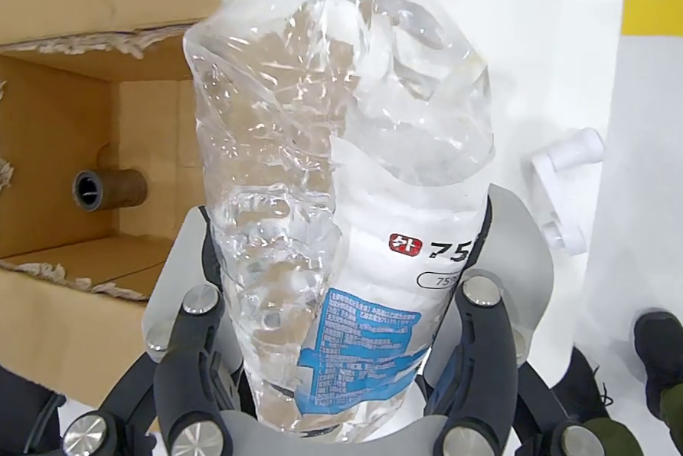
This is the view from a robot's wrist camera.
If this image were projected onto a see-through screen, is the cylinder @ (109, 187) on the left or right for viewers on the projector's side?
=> left
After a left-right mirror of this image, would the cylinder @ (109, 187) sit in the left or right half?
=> right
